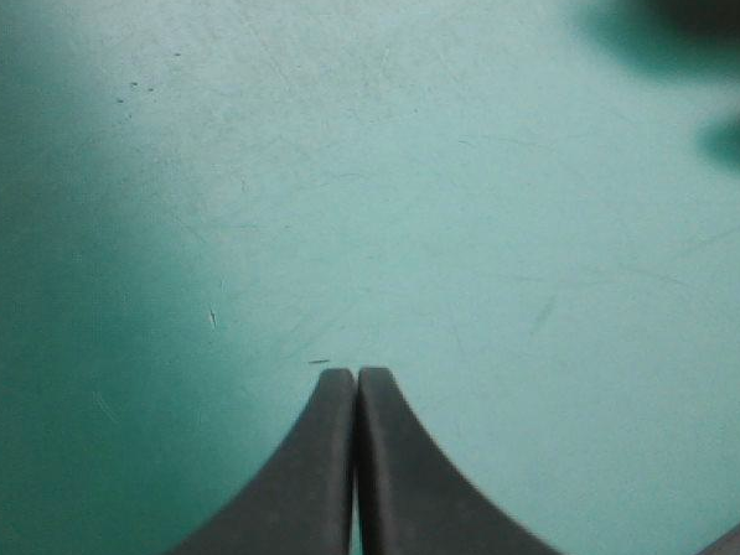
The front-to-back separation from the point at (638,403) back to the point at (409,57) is 8.4cm.
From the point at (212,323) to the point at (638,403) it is 17.3cm.
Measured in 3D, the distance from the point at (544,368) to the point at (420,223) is 8.3cm.
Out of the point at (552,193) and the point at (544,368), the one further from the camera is the point at (552,193).
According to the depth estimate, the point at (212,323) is 25.7cm from the camera.
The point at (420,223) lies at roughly 28.1cm from the camera.
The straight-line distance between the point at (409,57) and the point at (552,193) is 10.9cm.
